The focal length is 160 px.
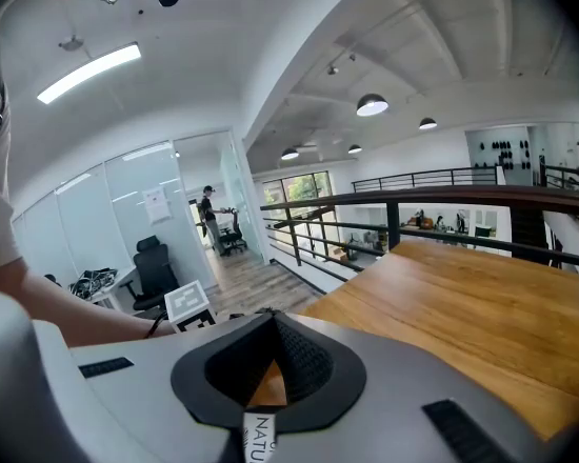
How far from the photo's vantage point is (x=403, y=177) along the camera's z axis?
16.611 ft

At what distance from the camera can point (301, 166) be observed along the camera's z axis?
5.338 metres

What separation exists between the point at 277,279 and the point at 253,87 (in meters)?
2.465

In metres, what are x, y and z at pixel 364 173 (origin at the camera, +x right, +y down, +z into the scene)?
(3.286, -2.534, 6.421)

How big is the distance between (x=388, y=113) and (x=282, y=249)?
220.73 inches

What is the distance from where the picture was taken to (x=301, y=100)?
3.313 m

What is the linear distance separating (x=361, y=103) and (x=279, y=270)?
2.778 metres

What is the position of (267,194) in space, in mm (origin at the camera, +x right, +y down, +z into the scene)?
(-778, -1361, 5672)

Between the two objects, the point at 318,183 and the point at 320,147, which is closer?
the point at 320,147

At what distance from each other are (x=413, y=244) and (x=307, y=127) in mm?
5226

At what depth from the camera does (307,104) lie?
3.500 meters

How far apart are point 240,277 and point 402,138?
21.023ft

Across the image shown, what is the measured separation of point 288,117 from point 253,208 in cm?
320.1

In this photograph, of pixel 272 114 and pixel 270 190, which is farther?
pixel 270 190

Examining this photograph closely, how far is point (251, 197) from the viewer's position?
2392mm

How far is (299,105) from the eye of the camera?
11.434 feet

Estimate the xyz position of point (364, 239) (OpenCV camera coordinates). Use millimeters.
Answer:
(3557, 369, 7201)

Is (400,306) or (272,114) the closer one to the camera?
(400,306)

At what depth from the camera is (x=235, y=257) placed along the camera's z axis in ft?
11.001

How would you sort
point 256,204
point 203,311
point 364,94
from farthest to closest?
1. point 364,94
2. point 256,204
3. point 203,311

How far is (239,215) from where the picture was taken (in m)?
3.113

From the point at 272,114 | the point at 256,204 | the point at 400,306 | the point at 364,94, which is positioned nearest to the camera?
the point at 400,306

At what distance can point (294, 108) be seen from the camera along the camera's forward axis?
3566 millimetres
